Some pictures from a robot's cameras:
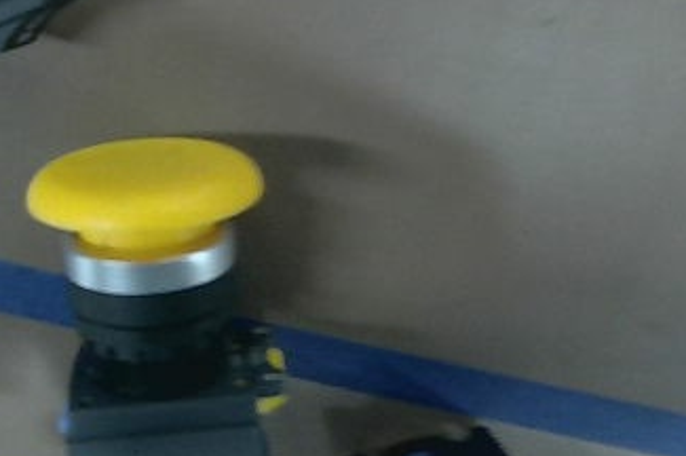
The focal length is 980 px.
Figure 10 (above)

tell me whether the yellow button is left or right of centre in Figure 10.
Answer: left
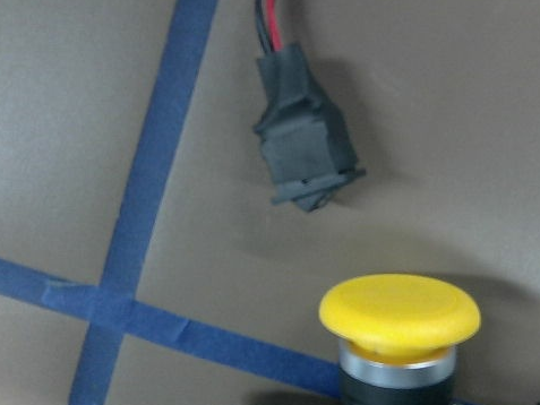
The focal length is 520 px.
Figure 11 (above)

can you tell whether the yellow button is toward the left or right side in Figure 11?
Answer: right
